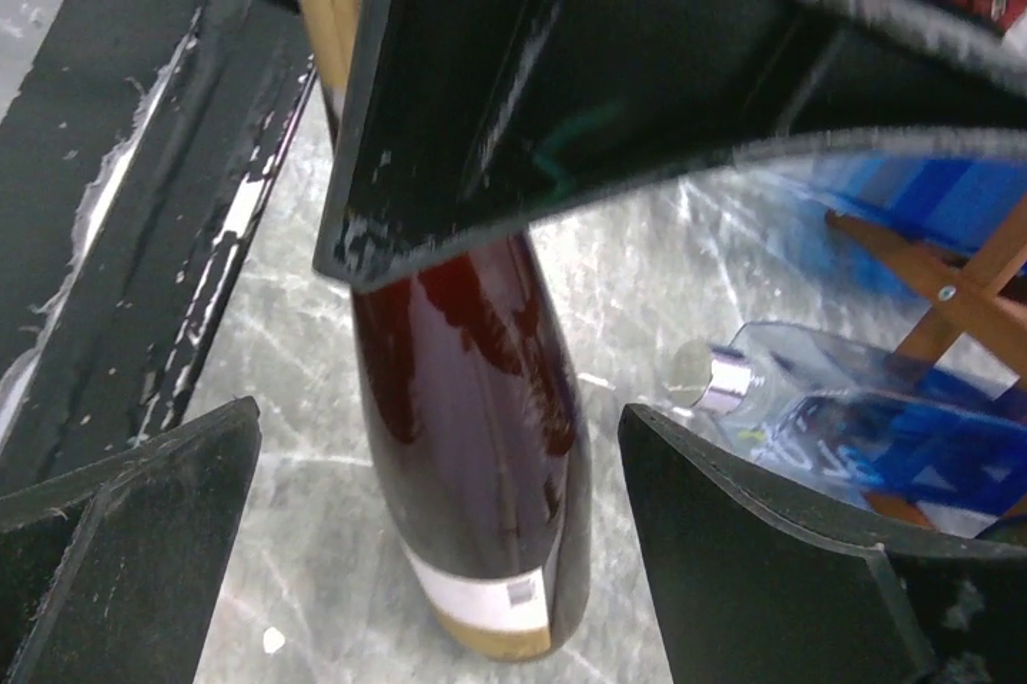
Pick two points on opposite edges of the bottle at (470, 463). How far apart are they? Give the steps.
Physical size ≈ 6.7 cm
Opposite edges: (382, 491), (585, 428)
Size in the image = √((585 − 382)² + (491 − 428)²) = 213 px
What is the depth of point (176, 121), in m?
0.31
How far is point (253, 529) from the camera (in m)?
0.29
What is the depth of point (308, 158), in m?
0.33
